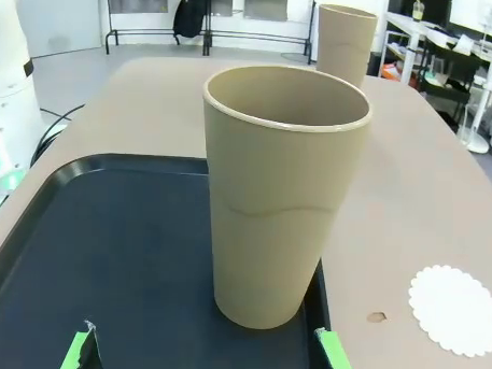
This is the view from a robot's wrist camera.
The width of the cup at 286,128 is 73mm.
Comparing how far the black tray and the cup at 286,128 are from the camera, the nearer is the cup.
